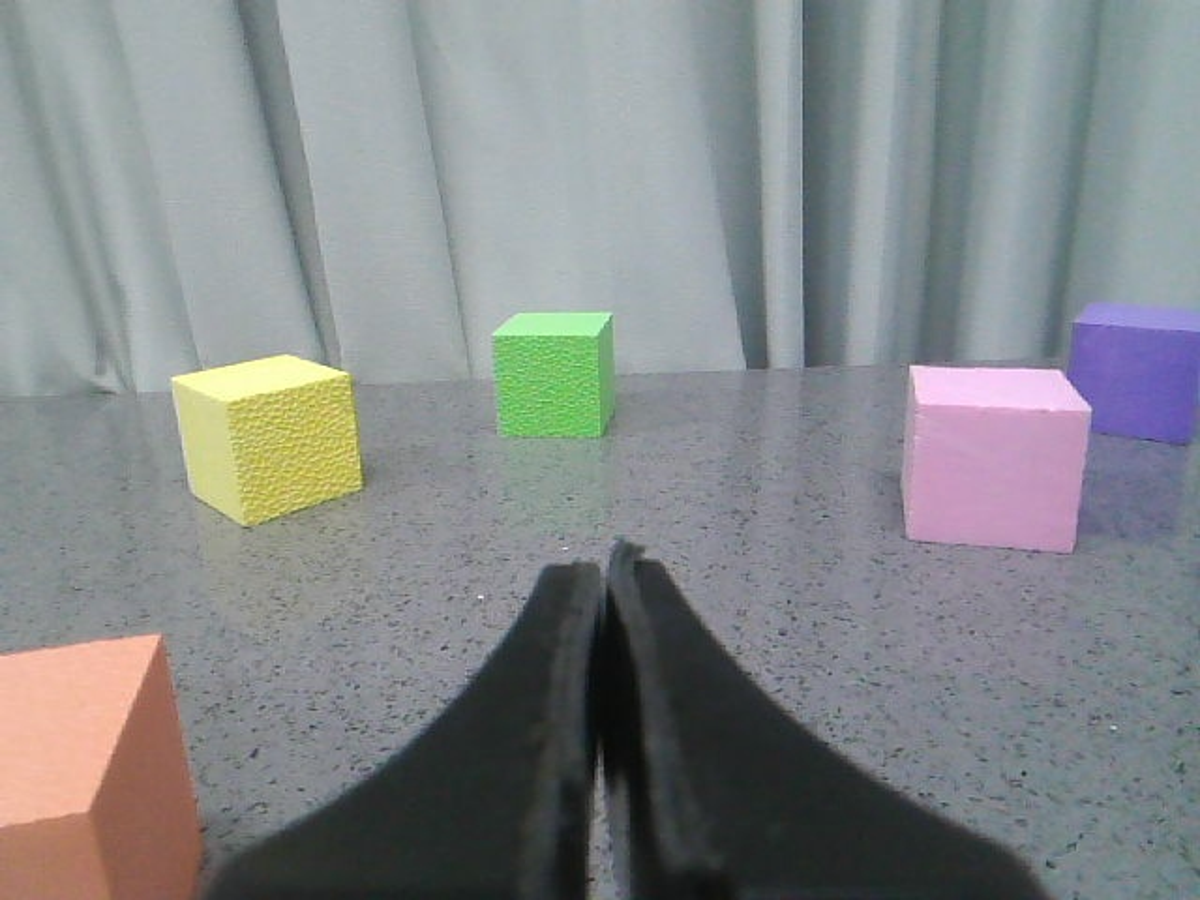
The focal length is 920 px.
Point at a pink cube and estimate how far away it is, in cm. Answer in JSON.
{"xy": [994, 435], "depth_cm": 36.1}
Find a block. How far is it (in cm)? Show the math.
Location: (269, 426)
Opposite edges: (183, 454), (357, 424)
Span in pixels = sqrt((357 - 183)^2 + (454 - 424)^2) = 177 px
Real span: about 8.5 cm
Distance = focal length * real span / span in pixels = 920 * 8.5 / 177 = 44.2 cm
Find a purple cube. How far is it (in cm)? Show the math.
Location: (1135, 355)
Opposite edges: (1129, 435), (1139, 308)
Span in pixels = sqrt((1139 - 1129)^2 + (435 - 308)^2) = 127 px
Real span: about 6.9 cm
Distance = focal length * real span / span in pixels = 920 * 6.9 / 127 = 50.0 cm
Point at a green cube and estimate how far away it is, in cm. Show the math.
Location: (555, 392)
Opposite edges: (554, 314), (554, 435)
Span in pixels = 435 - 314 = 121 px
Real span: about 7.2 cm
Distance = focal length * real span / span in pixels = 920 * 7.2 / 121 = 54.7 cm
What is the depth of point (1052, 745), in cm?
25.7
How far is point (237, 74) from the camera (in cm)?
59.6
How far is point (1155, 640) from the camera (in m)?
0.31
